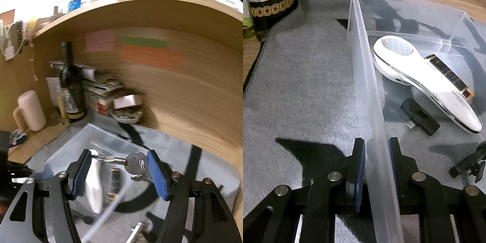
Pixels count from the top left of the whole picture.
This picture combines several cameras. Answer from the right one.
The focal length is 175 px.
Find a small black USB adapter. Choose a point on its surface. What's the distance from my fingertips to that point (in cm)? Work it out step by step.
Where the fingertips would meet: pixel (377, 144), depth: about 13.1 cm
Small black USB adapter: pixel (419, 117), depth: about 16.8 cm
Ahead = object depth - fingertip depth = 16.8 - 13.1 = 3.7 cm
Right of the fingertips: about 4.3 cm
Down from the fingertips: about -1.8 cm
Total distance = sqrt(ahead^2 + right^2 + down^2) = sqrt(3.7^2 + 4.3^2 + (-1.8)^2) = 6.0 cm
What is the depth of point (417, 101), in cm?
18.8
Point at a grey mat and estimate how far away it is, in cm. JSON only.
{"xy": [298, 92], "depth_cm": 16.7}
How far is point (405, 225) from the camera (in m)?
0.11
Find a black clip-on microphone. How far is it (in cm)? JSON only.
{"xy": [473, 161], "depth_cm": 13.9}
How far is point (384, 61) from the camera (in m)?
0.17
